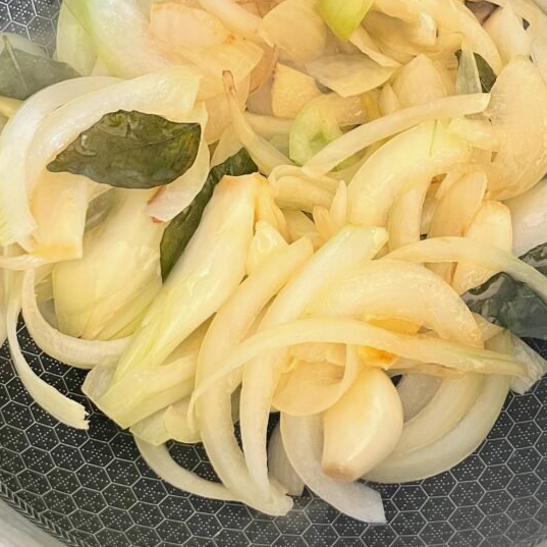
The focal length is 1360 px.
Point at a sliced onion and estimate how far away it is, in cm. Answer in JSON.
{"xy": [367, 339], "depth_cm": 37.1}
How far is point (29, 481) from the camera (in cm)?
37.7
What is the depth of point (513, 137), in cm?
39.6
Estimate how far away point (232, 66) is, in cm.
40.6
